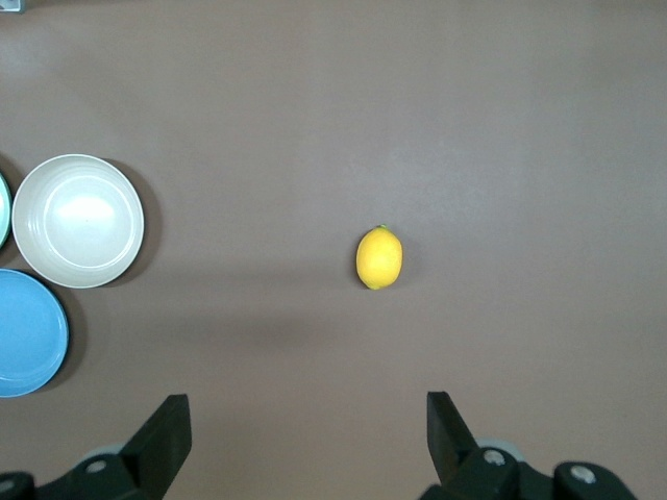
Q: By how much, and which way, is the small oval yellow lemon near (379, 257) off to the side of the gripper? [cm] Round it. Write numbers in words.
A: Seven centimetres right.
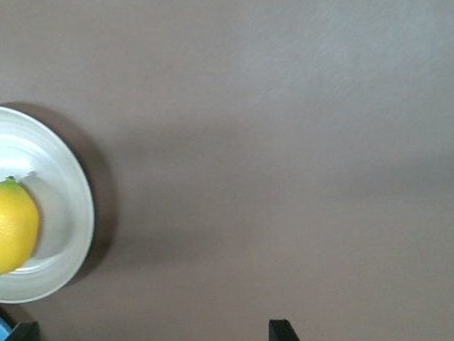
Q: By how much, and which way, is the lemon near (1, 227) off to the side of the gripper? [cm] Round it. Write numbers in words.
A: Fifteen centimetres left.
